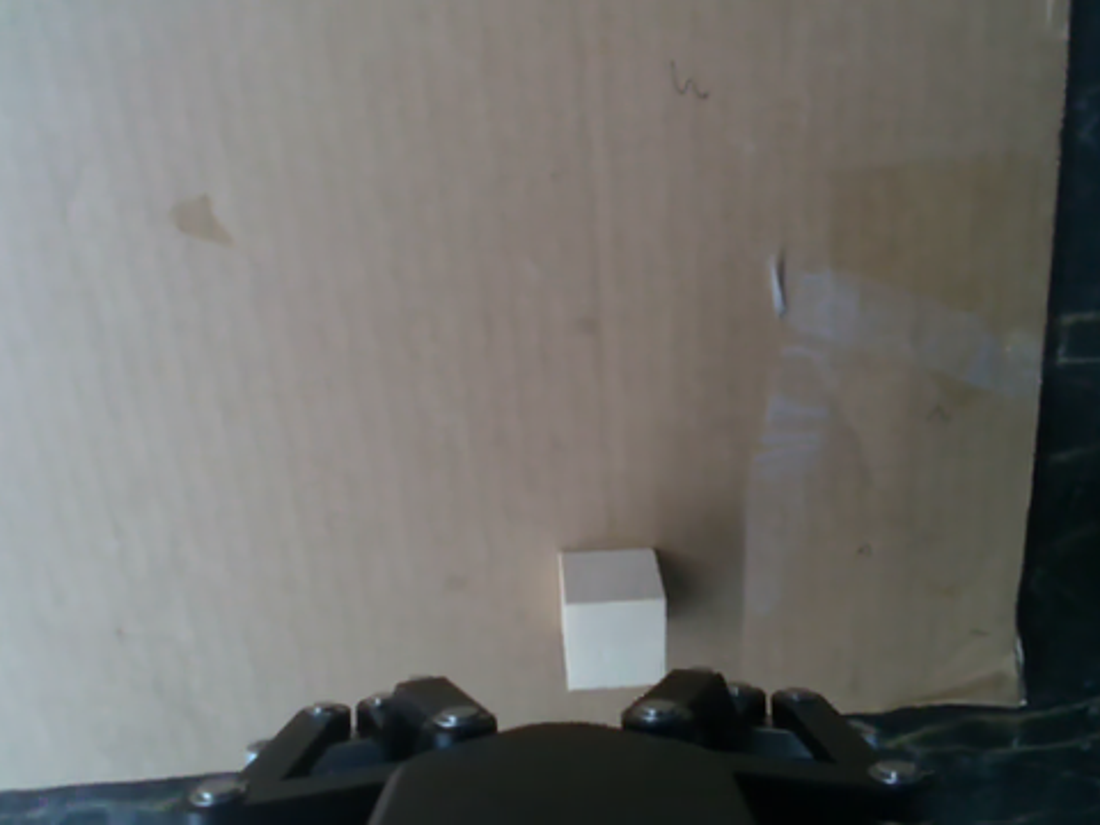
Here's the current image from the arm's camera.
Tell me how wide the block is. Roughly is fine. 3 cm
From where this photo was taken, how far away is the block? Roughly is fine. 30 cm
